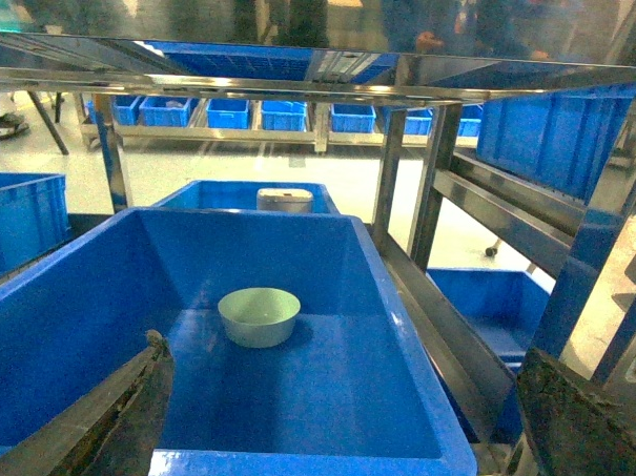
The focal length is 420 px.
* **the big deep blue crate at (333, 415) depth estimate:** 48 centimeters
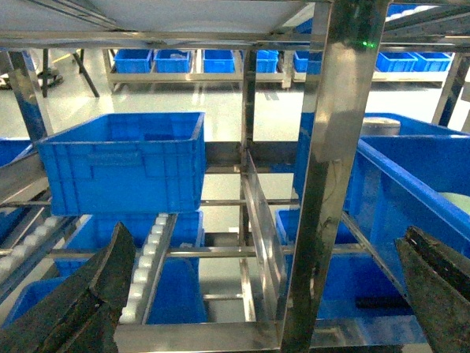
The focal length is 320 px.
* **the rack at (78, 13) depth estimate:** 29 centimeters
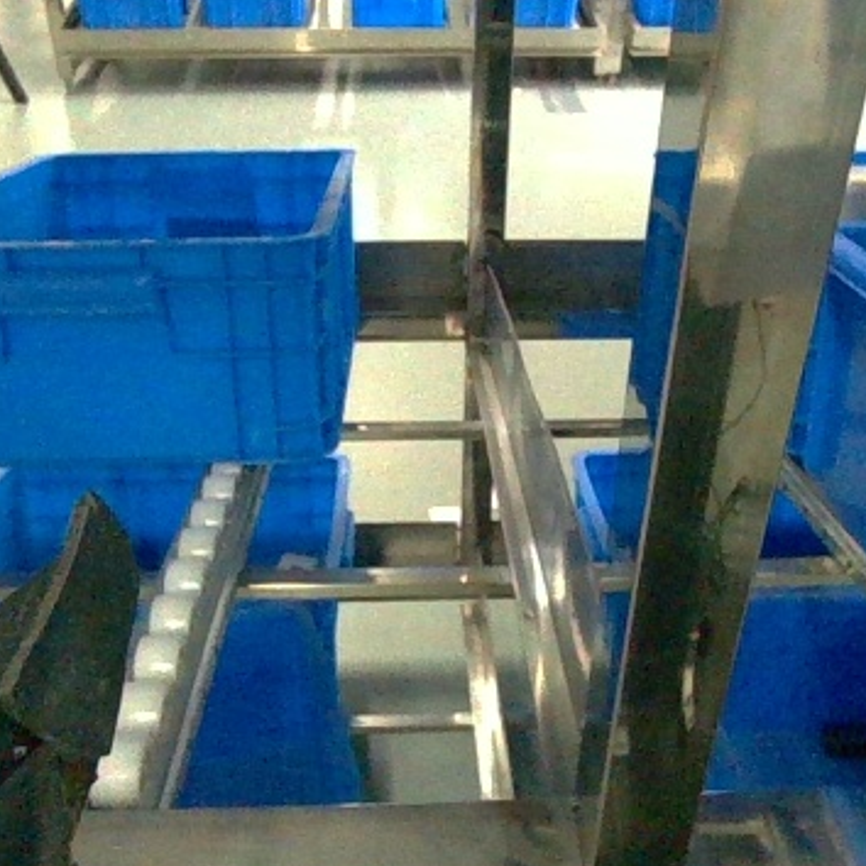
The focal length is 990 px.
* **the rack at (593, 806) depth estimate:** 37 centimeters
